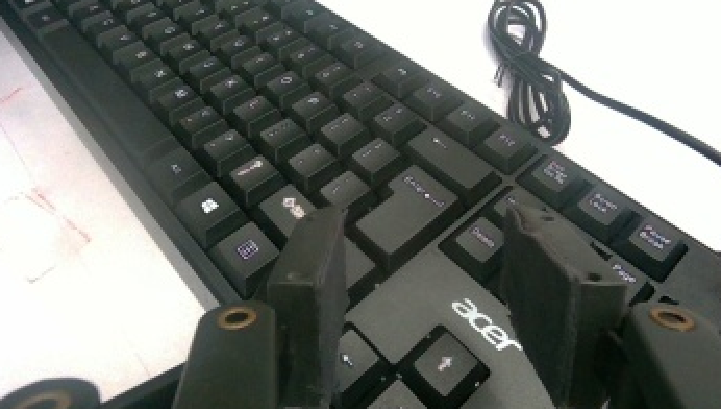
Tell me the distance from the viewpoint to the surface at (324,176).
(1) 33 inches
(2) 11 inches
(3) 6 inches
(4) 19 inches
3

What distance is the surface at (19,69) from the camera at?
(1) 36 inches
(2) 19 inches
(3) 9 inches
3

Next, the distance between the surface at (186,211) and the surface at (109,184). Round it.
2 inches

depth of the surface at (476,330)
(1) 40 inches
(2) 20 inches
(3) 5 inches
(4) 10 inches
3

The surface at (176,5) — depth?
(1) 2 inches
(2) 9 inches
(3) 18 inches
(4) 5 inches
2

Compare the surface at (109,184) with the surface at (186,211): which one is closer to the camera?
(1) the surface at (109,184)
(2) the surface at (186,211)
2

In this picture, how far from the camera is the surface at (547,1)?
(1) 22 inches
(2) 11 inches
2

